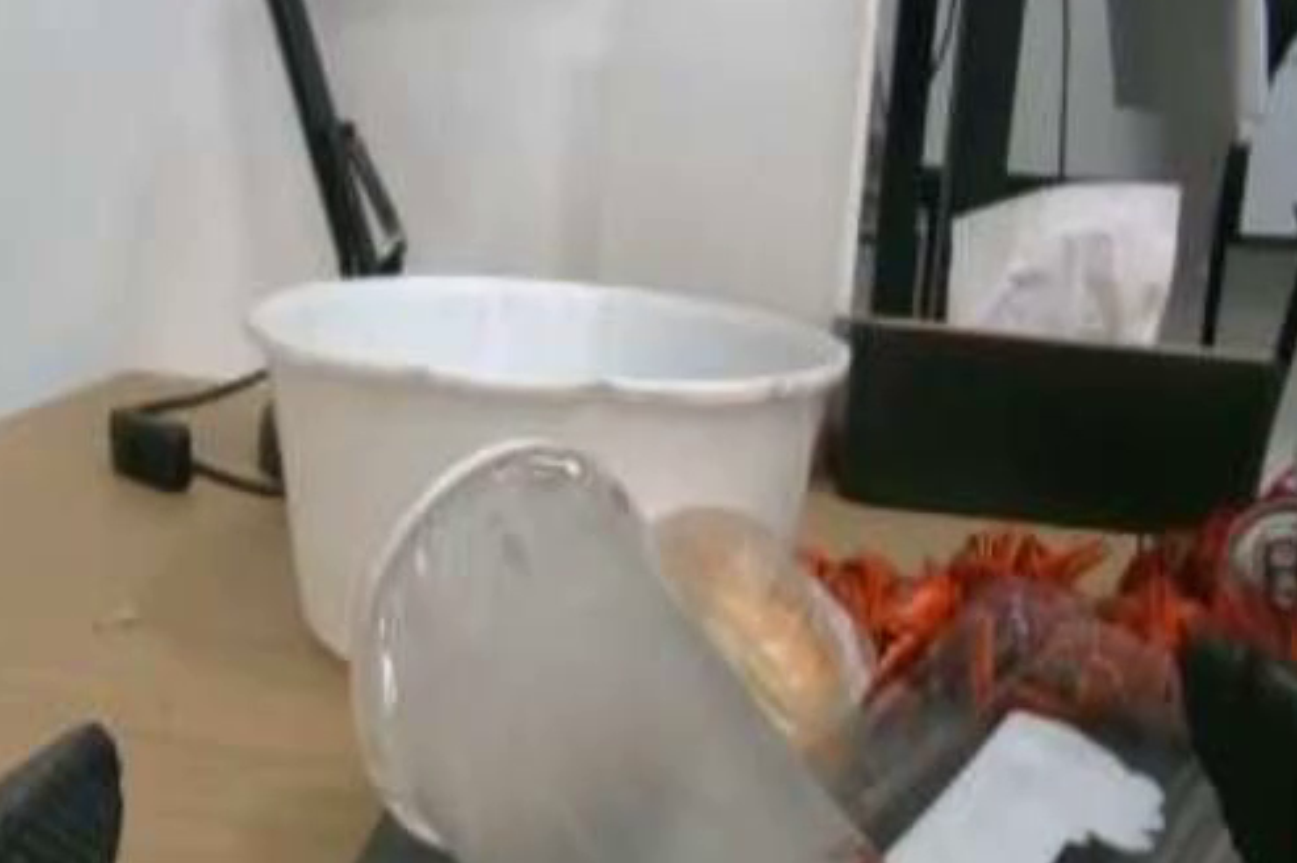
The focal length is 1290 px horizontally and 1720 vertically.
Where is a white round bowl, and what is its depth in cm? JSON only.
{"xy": [669, 417], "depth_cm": 38.9}
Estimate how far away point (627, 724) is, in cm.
25.7
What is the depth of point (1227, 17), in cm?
117.7
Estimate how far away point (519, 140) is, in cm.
81.1
